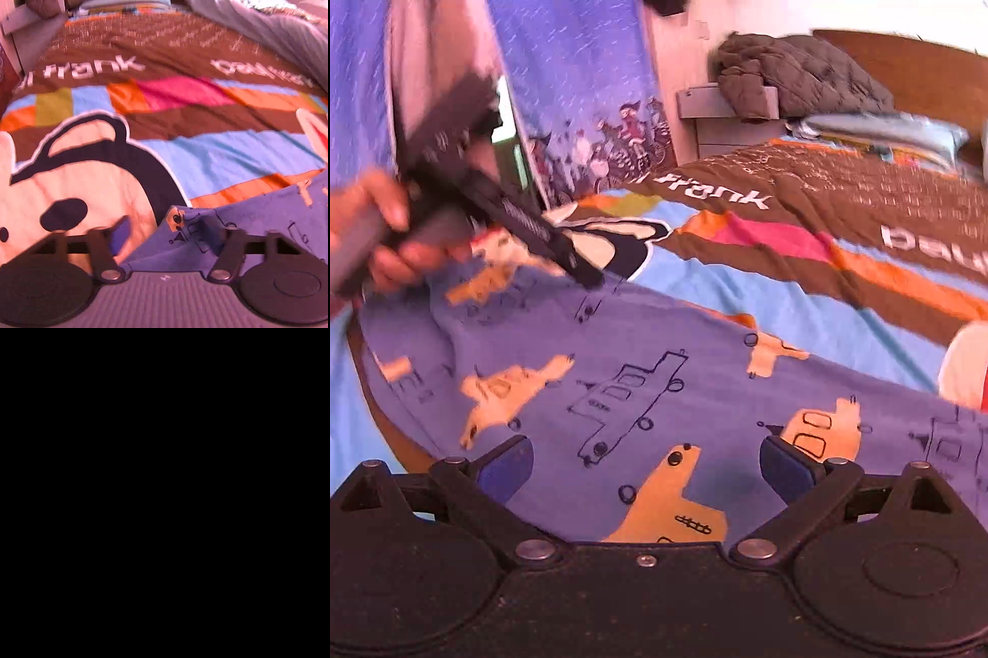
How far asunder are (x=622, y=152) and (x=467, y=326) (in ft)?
3.178

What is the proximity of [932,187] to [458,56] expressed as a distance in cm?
109.3

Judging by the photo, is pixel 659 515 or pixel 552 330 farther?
pixel 552 330

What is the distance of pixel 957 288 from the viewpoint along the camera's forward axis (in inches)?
11.52

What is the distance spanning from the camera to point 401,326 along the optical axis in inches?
10.48

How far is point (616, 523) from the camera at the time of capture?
13.5cm

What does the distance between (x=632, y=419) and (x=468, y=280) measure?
21.5cm

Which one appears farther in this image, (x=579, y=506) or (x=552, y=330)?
(x=552, y=330)

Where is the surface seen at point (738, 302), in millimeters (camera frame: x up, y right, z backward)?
(20, 60, -283)

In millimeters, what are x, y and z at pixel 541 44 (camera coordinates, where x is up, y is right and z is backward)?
(785, -309, -783)

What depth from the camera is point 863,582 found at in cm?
4.2

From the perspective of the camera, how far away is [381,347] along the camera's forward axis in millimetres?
245

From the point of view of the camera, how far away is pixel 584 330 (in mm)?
256

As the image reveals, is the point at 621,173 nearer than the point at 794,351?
No

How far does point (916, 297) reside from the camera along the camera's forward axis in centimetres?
28.4

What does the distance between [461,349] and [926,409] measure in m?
0.302

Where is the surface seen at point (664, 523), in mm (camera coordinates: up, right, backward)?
(-76, 2, -134)

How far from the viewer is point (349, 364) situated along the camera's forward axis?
22.8 centimetres

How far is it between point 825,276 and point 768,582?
314mm

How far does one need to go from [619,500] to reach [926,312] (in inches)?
11.12

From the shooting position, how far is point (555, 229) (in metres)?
0.237

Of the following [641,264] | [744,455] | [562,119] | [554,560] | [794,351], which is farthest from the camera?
[562,119]

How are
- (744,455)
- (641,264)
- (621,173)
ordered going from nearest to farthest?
(744,455) → (641,264) → (621,173)
